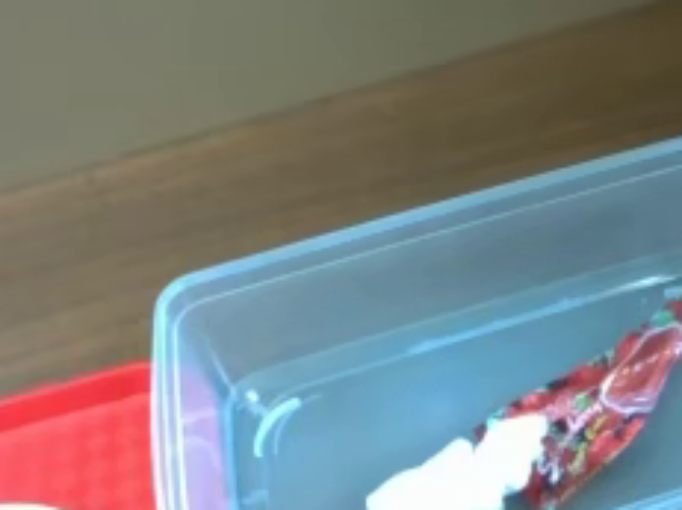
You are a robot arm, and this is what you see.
What's the front-to-back distance from the napkin at column 441, row 496 to the surface at column 394, row 349, relative to the camera, in cm? Round it.
Around 10cm.
camera to the surface at column 358, row 296 distance pls
(in cm) Round it.
Around 51cm.
Range to the wrapper at column 612, row 411, in cm? Round it.
Around 48cm.
Okay, how far behind the surface at column 302, row 449 does the surface at column 314, row 48 sit, in cm? Round it.
Around 18cm.
From the camera, how far is the surface at column 84, row 319, in cm? Round it.
Around 62cm.
